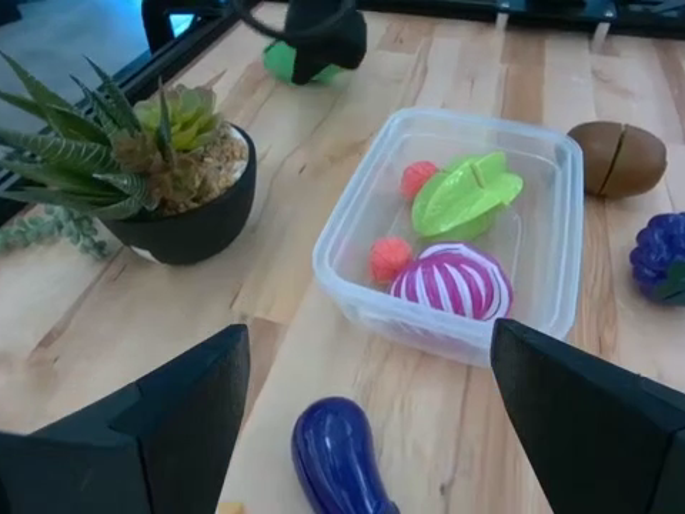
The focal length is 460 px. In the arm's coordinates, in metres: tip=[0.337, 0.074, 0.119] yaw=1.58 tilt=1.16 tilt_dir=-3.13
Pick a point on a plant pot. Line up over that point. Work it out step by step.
Plant pot: at (183, 237)
Spot straight below the gripper: (354, 497)
Error right in the picture ~ -0.092 m
Error up in the picture ~ 0.132 m
Picture right, in the arm's axes = (cos(yaw), sin(yaw)) = (cos(1.58), sin(1.58)) = (-0.009, 1.000)
Picture up, in the arm's axes = (-sin(yaw), cos(yaw)) = (-1.000, -0.009)
Move = error right * picture right + error up * picture up = -0.092 * (-0.009, 1.000) + 0.132 * (-1.000, -0.009) = (-0.131, -0.093) m
Goal = tip + move = (0.337, 0.074) + (-0.131, -0.093) = (0.206, -0.019) m
Length of the move = sqrt((-0.131)**2 + (-0.093)**2) = 0.161 m
Already lined up (within 0.02 m)? 0.161 >= 0.02, so no
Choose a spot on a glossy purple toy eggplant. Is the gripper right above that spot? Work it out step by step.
Glossy purple toy eggplant: at (331, 433)
Spot straight below the gripper: (354, 497)
Error right in the picture ~ -0.009 m
Error up in the picture ~ 0.024 m
Picture right, in the arm's axes = (cos(yaw), sin(yaw)) = (cos(1.58), sin(1.58)) = (-0.009, 1.000)
Picture up, in the arm's axes = (-sin(yaw), cos(yaw)) = (-1.000, -0.009)
Move = error right * picture right + error up * picture up = -0.009 * (-0.009, 1.000) + 0.024 * (-1.000, -0.009) = (-0.024, -0.009) m
Goal = tip + move = (0.337, 0.074) + (-0.024, -0.009) = (0.313, 0.065) m
Length of the move = sqrt((-0.024)**2 + (-0.009)**2) = 0.026 m
Lined up (within 0.02 m)? 0.026 >= 0.02, so no
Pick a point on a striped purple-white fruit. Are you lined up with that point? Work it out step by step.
Striped purple-white fruit: at (453, 280)
Spot straight below the gripper: (354, 497)
Error right in the picture ~ 0.051 m
Error up in the picture ~ 0.093 m
Picture right, in the arm's axes = (cos(yaw), sin(yaw)) = (cos(1.58), sin(1.58)) = (-0.009, 1.000)
Picture up, in the arm's axes = (-sin(yaw), cos(yaw)) = (-1.000, -0.009)
Move = error right * picture right + error up * picture up = 0.051 * (-0.009, 1.000) + 0.093 * (-1.000, -0.009) = (-0.093, 0.050) m
Goal = tip + move = (0.337, 0.074) + (-0.093, 0.050) = (0.244, 0.124) m
Length of the move = sqrt((-0.093)**2 + 0.050**2) = 0.106 m
Lined up (within 0.02 m)? 0.106 >= 0.02, so no
